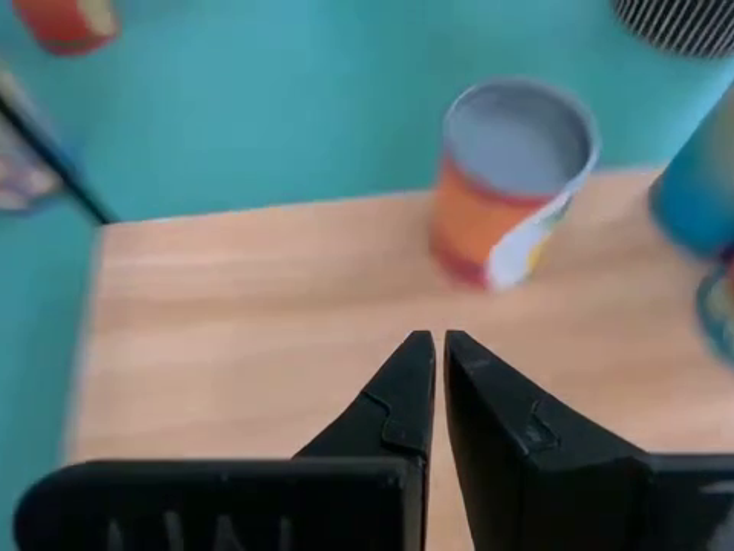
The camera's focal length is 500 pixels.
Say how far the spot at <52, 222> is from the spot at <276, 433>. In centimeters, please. 21.8 cm.
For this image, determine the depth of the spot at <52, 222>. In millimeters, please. 333 mm.
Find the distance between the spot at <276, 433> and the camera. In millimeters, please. 227 mm.
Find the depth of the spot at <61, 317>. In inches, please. 11.9 in.
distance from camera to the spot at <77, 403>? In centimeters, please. 23.7 cm.
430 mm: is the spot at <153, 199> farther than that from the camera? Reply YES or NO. NO.
